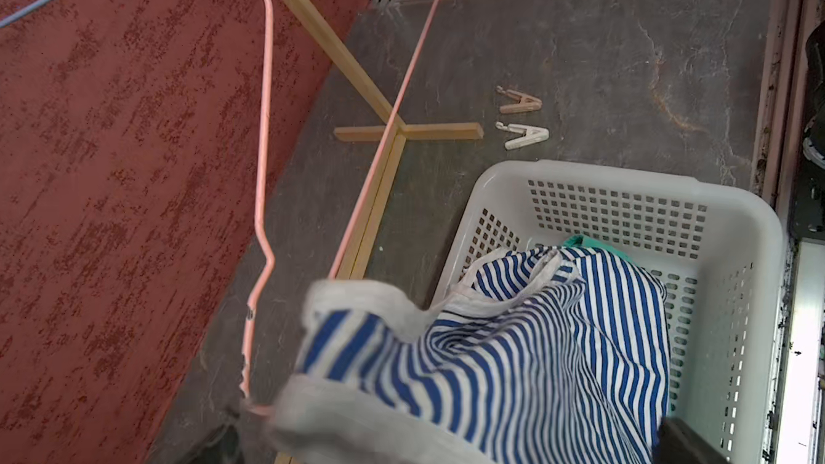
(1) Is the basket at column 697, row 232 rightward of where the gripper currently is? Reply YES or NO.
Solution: YES
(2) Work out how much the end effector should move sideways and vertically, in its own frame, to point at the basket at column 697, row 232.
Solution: You'd move 0.23 m to the right and 0.10 m down.
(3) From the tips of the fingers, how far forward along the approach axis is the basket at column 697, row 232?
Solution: Still 0.26 m.
